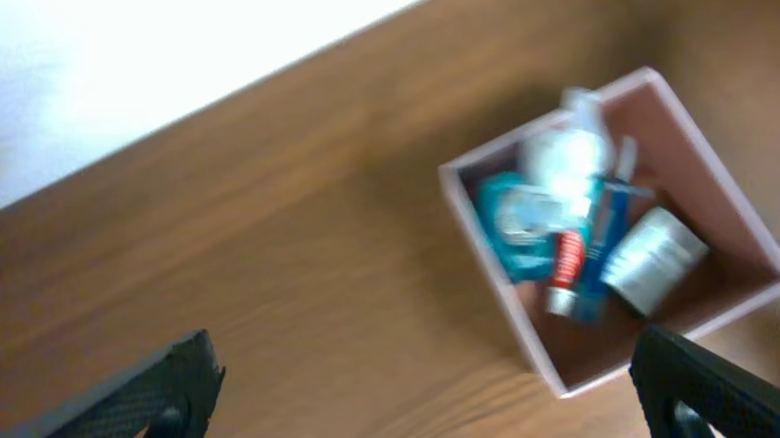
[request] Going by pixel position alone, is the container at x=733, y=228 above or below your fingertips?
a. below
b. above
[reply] b
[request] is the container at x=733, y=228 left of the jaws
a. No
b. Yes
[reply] a
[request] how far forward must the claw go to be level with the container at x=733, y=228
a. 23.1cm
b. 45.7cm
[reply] a
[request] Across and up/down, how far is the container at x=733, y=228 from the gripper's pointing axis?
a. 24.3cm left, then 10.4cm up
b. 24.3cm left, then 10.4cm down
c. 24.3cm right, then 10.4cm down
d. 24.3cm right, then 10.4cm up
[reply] c
